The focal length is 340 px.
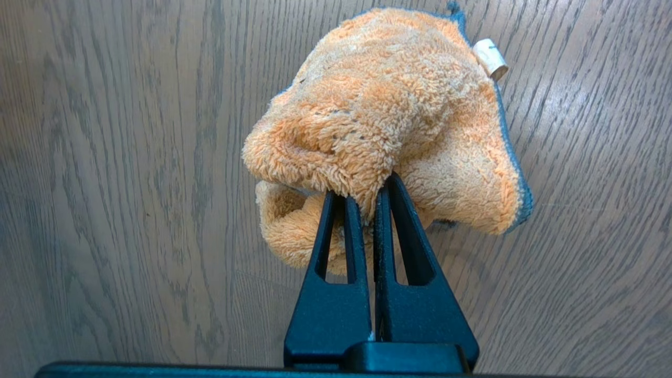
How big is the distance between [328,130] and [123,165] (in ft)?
1.07

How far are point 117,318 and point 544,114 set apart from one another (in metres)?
0.52

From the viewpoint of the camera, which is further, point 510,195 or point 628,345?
point 628,345

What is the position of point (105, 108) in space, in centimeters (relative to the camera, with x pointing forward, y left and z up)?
(33.2, 22.8, 8.2)

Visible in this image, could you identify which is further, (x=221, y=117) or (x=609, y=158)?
(x=221, y=117)

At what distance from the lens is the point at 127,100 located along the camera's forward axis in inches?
12.62

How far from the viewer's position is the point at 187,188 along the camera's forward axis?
1.088 feet

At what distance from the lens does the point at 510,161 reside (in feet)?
0.43

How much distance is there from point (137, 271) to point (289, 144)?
374 mm

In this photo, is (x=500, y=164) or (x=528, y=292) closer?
(x=500, y=164)

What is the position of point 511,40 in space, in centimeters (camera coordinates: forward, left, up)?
(21.1, -11.0, 9.5)

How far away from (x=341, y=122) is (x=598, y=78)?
0.627ft

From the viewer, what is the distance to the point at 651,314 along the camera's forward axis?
236 mm

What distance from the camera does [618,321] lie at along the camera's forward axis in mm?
245

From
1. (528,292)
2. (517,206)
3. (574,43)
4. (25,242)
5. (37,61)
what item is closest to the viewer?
(517,206)

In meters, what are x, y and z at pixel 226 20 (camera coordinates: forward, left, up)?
(0.265, 0.086, 0.135)

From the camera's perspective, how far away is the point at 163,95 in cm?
30.6

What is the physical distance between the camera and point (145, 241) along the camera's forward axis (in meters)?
0.37

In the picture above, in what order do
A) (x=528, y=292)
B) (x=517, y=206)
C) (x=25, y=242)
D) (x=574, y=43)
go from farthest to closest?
(x=25, y=242) > (x=528, y=292) > (x=574, y=43) > (x=517, y=206)

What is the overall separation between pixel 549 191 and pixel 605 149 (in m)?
0.04

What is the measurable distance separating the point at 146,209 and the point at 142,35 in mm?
171

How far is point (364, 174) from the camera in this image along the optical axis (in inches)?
4.12

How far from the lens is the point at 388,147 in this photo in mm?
108
